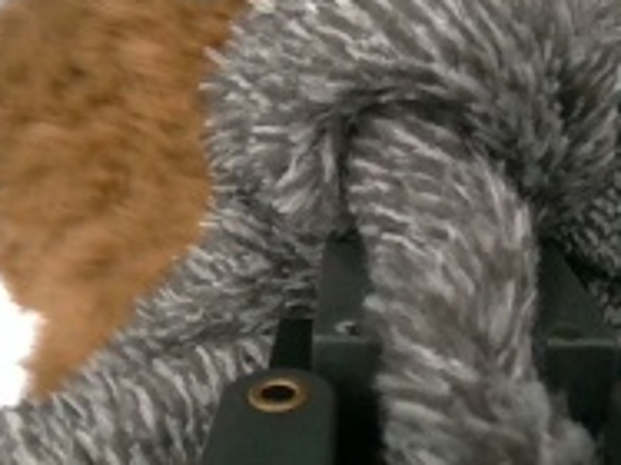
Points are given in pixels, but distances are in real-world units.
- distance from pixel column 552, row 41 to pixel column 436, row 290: 0.034 m.
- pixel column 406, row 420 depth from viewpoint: 0.070 m.
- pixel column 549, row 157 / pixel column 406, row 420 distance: 0.038 m.
